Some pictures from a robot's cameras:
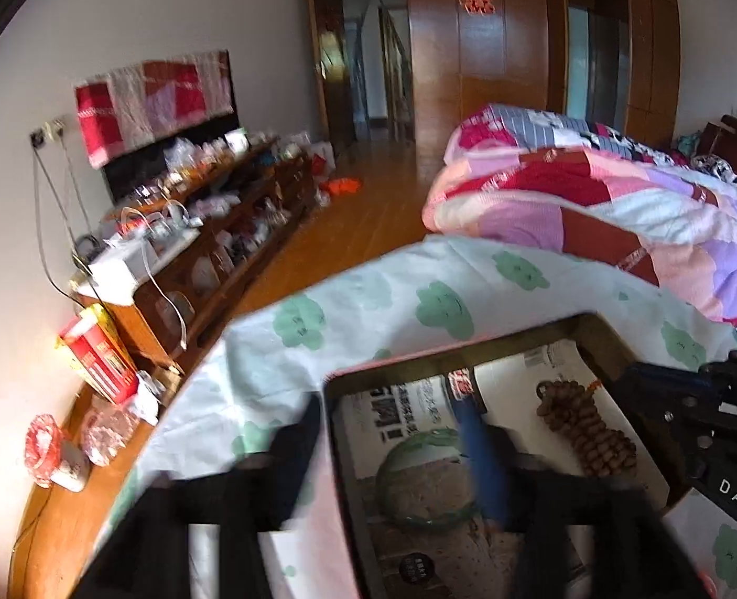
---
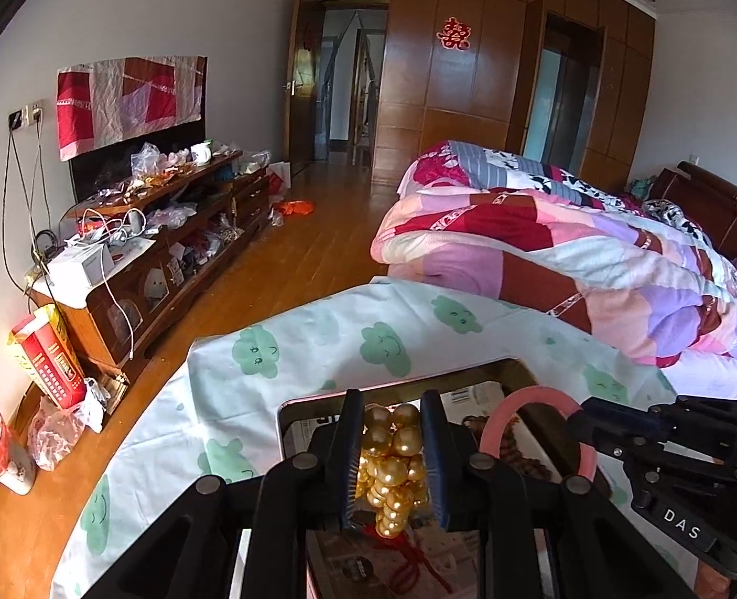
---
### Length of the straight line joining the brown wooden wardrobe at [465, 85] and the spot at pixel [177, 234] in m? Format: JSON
{"result_m": 2.518}

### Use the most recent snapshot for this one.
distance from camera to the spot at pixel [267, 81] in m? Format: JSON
{"result_m": 2.093}

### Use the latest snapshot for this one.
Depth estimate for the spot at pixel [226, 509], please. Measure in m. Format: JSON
{"result_m": 0.061}

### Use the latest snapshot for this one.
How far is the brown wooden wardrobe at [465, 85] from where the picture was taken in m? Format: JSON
{"result_m": 2.255}

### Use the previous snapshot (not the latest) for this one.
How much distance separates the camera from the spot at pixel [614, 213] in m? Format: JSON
{"result_m": 0.506}

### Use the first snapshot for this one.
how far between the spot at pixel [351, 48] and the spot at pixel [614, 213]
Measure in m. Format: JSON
{"result_m": 3.864}

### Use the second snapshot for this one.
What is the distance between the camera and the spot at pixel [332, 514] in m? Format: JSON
{"result_m": 0.061}

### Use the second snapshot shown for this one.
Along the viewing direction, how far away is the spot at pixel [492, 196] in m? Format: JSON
{"result_m": 0.800}

